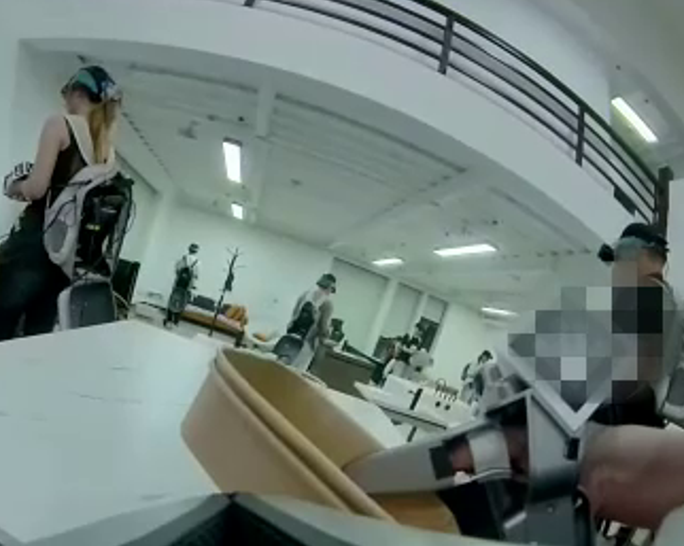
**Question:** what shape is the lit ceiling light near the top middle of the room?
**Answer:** a long thin rectangle

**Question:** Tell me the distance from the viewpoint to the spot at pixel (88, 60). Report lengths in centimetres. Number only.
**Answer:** 226.3

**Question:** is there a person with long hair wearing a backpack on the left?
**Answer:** yes, someone with long hair and a backpack is standing on the left.

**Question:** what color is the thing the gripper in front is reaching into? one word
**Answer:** brown

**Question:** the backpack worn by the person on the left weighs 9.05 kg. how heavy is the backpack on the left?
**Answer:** 9.05 kg

